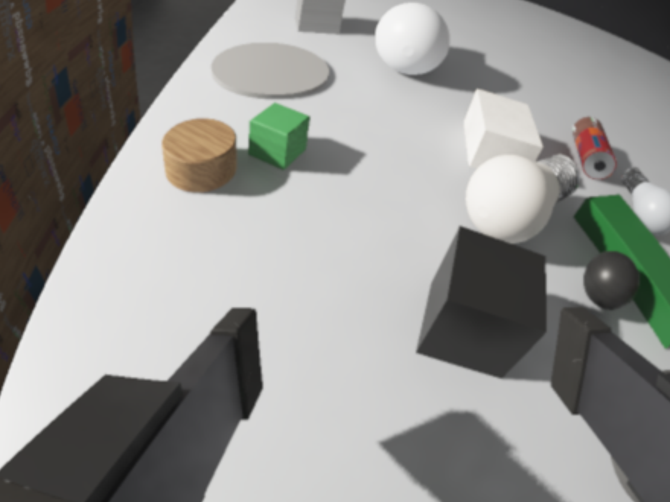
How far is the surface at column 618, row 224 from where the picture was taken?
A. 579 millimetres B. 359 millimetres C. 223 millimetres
C. 223 millimetres
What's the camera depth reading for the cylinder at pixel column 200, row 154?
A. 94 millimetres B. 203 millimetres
B. 203 millimetres
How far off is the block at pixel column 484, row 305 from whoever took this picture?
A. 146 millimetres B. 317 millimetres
A. 146 millimetres
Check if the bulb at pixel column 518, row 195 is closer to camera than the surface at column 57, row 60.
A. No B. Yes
B. Yes
